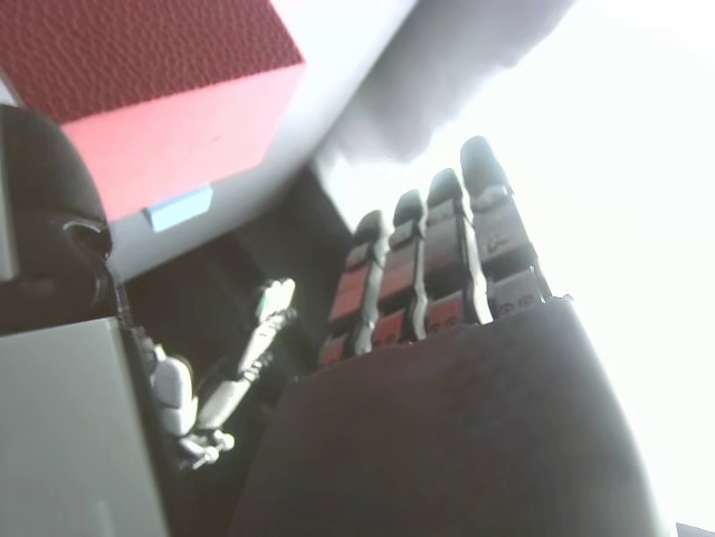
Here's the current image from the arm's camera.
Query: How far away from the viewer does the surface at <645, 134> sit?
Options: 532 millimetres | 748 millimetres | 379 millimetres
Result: 379 millimetres
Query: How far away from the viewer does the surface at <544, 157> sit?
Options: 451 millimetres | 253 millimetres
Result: 451 millimetres
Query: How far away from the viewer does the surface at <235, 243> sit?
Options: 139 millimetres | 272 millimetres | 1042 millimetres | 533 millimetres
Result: 1042 millimetres
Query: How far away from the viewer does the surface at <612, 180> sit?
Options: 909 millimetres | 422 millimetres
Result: 422 millimetres
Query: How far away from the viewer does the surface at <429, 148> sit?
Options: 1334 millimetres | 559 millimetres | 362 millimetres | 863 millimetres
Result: 559 millimetres
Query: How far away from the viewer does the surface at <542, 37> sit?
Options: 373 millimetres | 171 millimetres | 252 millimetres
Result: 373 millimetres
